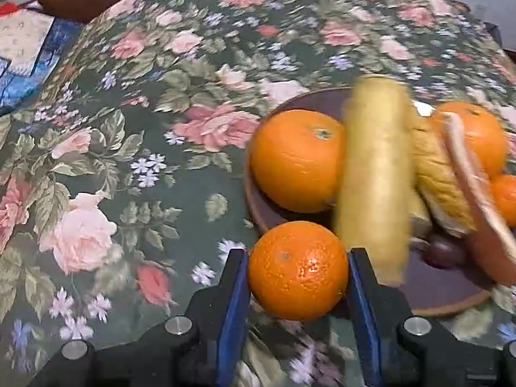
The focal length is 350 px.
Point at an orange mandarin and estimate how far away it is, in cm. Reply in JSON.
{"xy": [298, 269], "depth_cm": 10.2}
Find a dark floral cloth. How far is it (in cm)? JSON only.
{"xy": [116, 167], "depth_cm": 19.4}
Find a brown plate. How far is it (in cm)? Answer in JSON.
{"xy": [443, 298], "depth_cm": 16.7}
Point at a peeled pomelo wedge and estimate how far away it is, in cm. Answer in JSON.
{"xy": [469, 196], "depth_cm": 17.2}
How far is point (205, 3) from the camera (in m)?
0.42
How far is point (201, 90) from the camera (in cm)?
27.1
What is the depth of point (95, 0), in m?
0.63
